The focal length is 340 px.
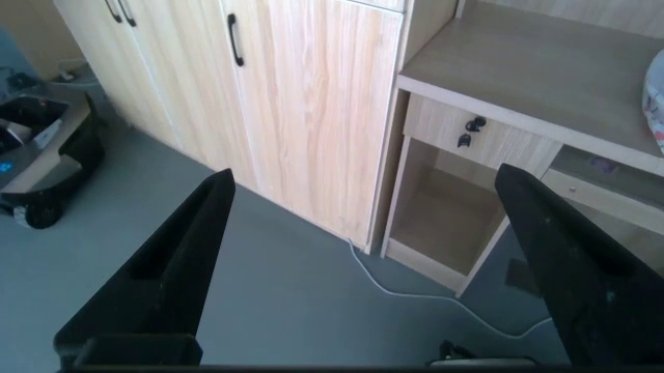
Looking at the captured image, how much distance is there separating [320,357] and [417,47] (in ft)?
2.618

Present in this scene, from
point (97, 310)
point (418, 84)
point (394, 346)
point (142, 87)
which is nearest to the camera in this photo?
point (97, 310)

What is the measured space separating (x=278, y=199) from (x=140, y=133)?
744 mm

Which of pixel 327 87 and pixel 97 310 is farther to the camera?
pixel 327 87

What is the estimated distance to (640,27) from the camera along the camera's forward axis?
729 millimetres

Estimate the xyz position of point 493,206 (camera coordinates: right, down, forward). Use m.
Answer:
(0.524, 0.040, 1.085)

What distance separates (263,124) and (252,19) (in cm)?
27.9

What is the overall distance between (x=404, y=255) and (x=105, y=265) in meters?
0.931

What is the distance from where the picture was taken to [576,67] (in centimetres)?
65.1

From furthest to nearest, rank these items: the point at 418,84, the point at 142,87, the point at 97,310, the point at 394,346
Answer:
1. the point at 142,87
2. the point at 394,346
3. the point at 418,84
4. the point at 97,310

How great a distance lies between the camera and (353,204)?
0.945 metres

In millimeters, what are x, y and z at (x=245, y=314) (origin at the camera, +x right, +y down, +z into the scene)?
(-246, 350, 986)

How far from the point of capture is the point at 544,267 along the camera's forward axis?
0.100 m

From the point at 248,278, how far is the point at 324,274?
235mm

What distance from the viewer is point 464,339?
3.093ft

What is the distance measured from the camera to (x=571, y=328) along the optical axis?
0.294 feet

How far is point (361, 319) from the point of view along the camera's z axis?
3.209 feet

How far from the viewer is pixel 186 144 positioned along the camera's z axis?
4.050 feet

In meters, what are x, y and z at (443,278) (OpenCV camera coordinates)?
(0.339, 0.252, 1.015)

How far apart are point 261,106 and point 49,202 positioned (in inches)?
32.32

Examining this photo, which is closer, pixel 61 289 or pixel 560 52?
pixel 560 52

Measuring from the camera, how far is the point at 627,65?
657 millimetres
